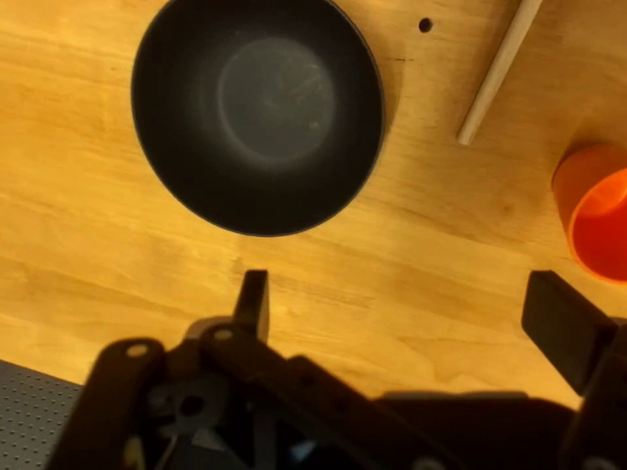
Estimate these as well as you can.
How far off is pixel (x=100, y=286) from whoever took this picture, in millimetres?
490 millimetres.
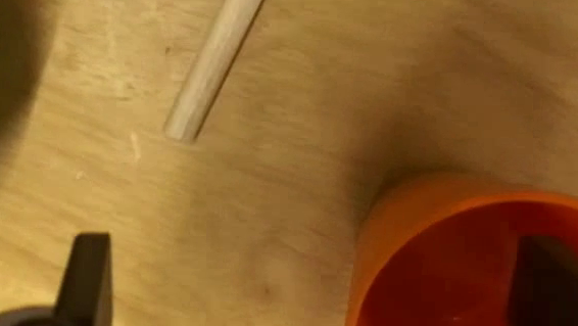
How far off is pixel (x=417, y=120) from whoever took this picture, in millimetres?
267 millimetres.
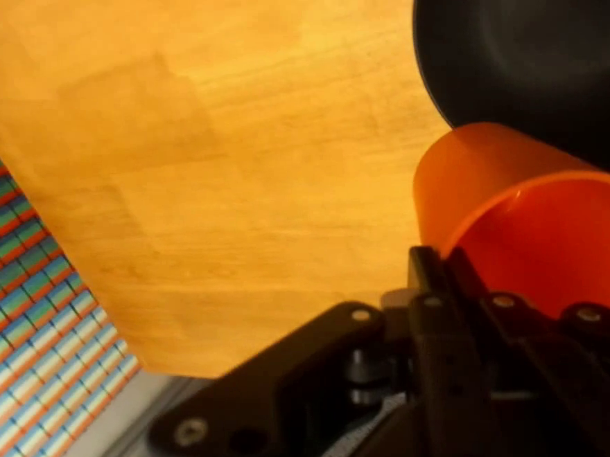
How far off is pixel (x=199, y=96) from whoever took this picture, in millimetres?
441 millimetres.
